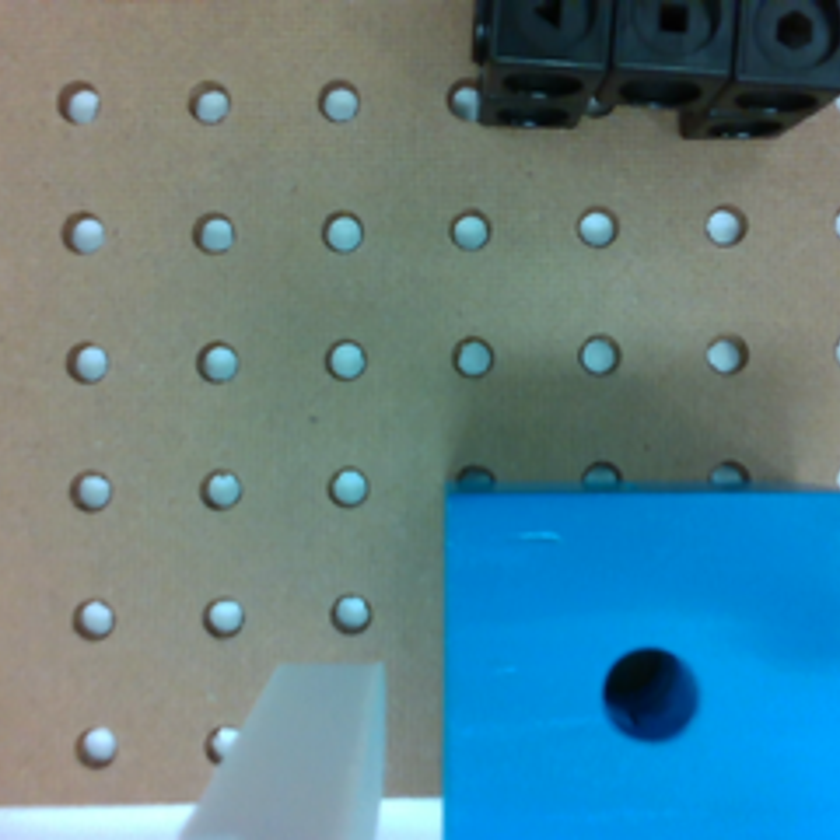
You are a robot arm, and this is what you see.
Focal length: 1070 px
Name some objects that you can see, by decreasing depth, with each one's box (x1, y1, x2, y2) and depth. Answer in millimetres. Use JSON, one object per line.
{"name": "black plastic cube", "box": [472, 0, 612, 126], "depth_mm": 174}
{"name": "black plastic cube", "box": [598, 0, 738, 108], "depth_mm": 173}

